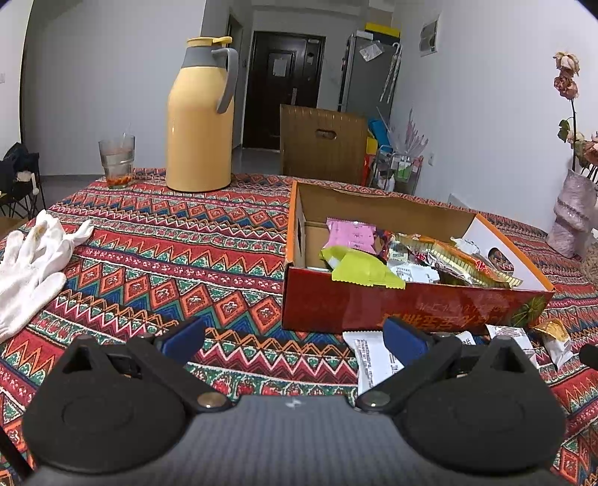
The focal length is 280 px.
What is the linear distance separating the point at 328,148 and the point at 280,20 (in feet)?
13.34

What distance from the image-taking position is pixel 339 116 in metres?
1.11

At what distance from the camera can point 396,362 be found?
20.9cm

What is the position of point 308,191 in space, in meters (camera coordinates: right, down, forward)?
(0.021, -0.087, 0.411)

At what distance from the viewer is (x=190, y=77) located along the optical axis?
0.42 metres

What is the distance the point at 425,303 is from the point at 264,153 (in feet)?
14.46

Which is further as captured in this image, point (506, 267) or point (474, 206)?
point (474, 206)

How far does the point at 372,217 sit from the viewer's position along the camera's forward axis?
42.7 centimetres

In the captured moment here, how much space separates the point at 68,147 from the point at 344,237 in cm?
367.1

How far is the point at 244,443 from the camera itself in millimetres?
45

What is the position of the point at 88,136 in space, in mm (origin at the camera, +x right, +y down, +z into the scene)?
(-2363, -1298, 2364)

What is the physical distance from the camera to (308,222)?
43.5cm

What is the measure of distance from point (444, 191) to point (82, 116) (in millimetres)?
3618

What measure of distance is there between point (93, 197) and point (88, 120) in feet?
9.70

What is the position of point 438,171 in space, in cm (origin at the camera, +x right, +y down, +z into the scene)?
(96.3, -52.3, 163.7)

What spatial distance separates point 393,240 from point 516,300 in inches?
7.11

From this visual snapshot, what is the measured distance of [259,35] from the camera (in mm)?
3616

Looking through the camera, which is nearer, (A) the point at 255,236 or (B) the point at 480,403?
(B) the point at 480,403

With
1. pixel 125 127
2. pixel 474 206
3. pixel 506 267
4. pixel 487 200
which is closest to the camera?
pixel 506 267

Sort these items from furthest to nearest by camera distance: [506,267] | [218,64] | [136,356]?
1. [218,64]
2. [506,267]
3. [136,356]

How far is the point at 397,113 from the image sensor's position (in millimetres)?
2469

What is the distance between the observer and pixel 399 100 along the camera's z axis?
2.42 m
